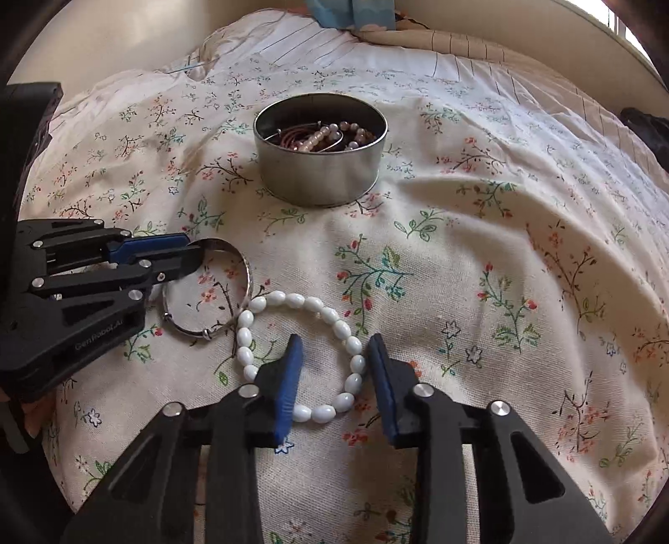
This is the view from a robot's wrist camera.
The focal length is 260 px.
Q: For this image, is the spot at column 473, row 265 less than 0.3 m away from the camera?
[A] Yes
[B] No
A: [A] Yes
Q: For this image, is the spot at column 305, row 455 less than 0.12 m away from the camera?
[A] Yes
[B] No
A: [A] Yes
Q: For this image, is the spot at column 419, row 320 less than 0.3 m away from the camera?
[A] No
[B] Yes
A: [B] Yes
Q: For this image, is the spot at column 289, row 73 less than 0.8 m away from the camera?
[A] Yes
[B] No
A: [A] Yes
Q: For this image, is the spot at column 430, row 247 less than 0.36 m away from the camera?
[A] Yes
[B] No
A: [A] Yes
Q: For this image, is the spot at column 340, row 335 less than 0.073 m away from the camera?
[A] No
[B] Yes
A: [A] No
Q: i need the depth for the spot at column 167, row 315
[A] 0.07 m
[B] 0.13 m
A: [B] 0.13 m
